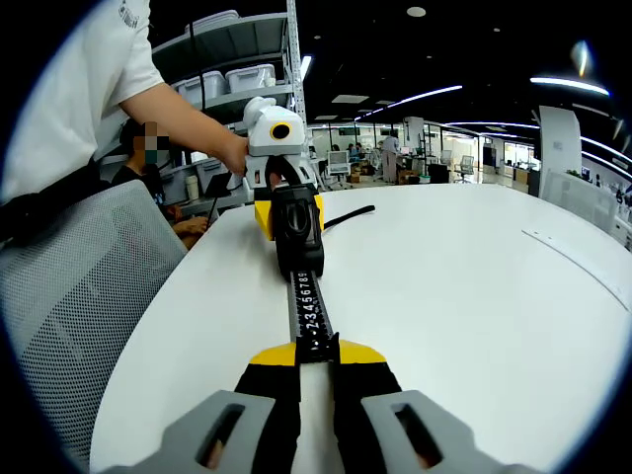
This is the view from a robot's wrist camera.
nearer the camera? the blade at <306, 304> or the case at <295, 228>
blade

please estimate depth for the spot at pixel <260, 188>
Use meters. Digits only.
0.245

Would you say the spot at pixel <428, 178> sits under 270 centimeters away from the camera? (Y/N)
N

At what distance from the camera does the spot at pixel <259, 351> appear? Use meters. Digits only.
0.127

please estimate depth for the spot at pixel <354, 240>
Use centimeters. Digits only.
28.0

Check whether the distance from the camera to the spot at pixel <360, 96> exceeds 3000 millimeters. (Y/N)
Y

